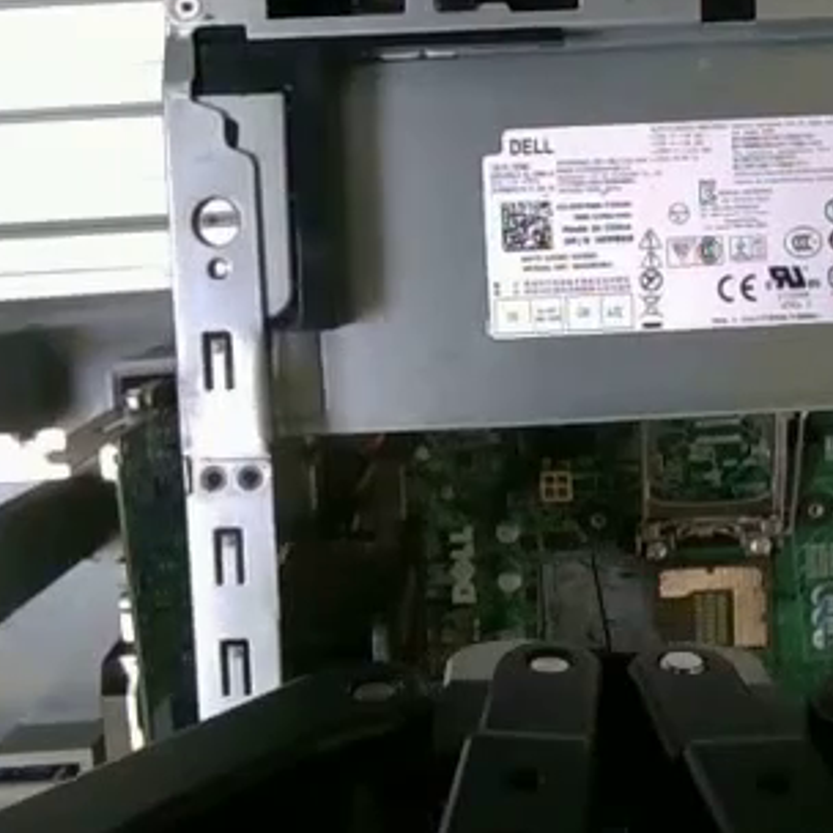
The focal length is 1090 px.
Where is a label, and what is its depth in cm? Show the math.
Pixel: (700, 223)
Endpoints: (669, 125), (678, 330)
Size in pixels = √((678 - 669)² + (330 - 125)²) = 205 px
True size ≈ 4.2 cm
Distance = focal length · true size / size in pixels = 1090 · 4.2 / 205 = 22.3 cm
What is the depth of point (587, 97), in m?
0.221
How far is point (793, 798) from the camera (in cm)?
8.8
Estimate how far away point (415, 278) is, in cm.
22.2
